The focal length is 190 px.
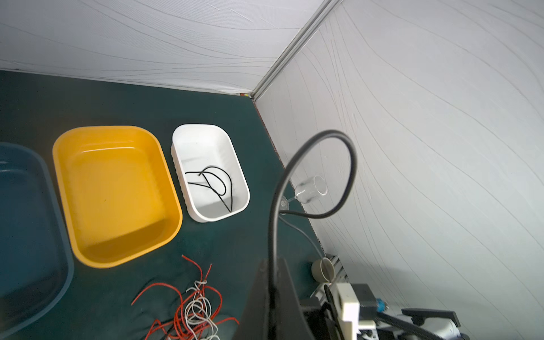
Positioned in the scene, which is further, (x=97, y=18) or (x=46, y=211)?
(x=97, y=18)

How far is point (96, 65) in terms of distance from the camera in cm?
45.9

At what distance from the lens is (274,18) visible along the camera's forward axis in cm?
57.1

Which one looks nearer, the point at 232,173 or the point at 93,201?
the point at 93,201

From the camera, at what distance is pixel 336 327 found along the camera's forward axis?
27.9 centimetres

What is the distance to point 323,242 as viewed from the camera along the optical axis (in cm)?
77.4

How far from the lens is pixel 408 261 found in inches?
22.85

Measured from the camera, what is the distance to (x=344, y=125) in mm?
647

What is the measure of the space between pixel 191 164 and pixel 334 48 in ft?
1.874

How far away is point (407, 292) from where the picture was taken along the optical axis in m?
0.597

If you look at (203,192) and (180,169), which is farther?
(203,192)

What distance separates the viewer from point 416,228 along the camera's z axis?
55.3cm

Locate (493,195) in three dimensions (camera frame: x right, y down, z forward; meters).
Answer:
(0.529, 0.071, 0.444)

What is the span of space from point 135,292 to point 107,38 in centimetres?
49.8

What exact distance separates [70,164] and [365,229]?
799 mm

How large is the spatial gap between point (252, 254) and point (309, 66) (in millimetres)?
624

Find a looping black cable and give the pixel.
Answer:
(274, 229)

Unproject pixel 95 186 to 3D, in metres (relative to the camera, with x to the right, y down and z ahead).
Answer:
(-0.343, 0.043, 0.378)
